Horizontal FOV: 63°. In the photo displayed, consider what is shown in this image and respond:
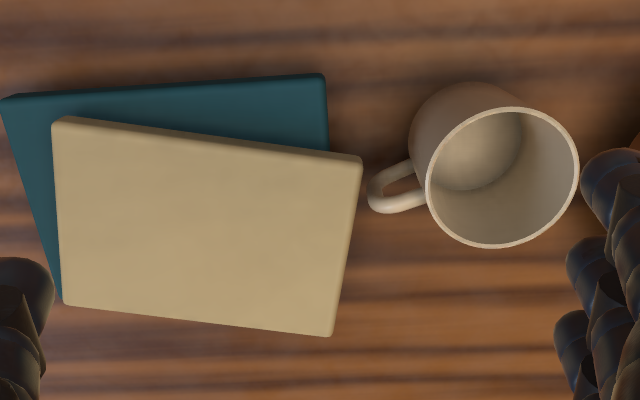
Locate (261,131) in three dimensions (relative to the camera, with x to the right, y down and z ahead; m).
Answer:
(-0.039, -0.046, 0.348)

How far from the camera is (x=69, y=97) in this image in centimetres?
34.1

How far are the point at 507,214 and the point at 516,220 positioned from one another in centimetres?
1.2

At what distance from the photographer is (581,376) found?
119 millimetres

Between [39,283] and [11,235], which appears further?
[11,235]

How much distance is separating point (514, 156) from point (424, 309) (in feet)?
0.50

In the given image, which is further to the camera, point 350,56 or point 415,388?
point 415,388

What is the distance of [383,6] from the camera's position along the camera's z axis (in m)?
0.35

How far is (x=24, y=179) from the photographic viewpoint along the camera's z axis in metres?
0.36

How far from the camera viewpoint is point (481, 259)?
43.0cm

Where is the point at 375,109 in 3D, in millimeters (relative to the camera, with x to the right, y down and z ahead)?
(41, -67, 381)

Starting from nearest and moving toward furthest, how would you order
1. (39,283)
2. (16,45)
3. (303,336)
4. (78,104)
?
(39,283)
(78,104)
(16,45)
(303,336)

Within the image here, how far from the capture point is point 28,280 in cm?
12.5

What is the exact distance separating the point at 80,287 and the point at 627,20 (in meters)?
0.42

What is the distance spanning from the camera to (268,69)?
37.1 centimetres

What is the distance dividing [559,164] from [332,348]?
255 mm

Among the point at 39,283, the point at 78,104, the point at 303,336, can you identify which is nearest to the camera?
the point at 39,283

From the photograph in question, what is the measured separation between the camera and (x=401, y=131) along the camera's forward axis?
38.7 centimetres

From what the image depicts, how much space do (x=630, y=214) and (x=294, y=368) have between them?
42.1cm

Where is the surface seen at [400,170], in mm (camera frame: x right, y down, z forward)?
(58, -21, 372)

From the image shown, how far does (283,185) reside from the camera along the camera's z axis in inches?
13.23

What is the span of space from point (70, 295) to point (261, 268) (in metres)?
0.14

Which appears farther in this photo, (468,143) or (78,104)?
(468,143)
